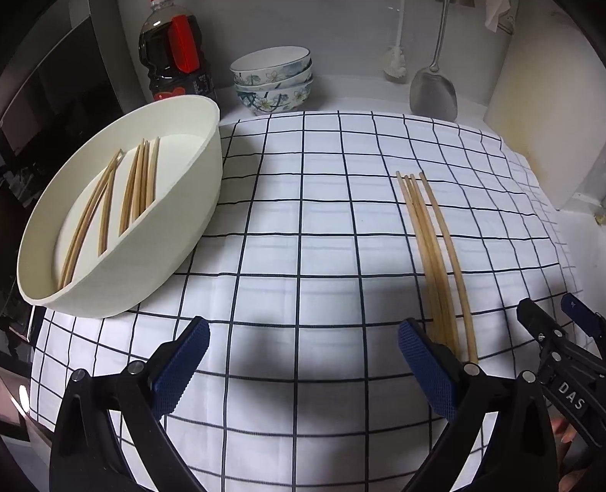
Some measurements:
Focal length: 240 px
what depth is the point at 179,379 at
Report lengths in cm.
7.1
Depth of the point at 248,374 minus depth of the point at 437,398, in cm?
7.7
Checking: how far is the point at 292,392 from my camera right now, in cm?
13.2
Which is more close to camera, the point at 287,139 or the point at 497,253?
point at 497,253
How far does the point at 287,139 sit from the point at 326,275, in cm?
18.4
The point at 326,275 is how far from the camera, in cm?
17.8
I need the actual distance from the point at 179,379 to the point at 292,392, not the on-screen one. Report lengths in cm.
8.5
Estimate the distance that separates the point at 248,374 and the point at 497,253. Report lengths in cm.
25.3
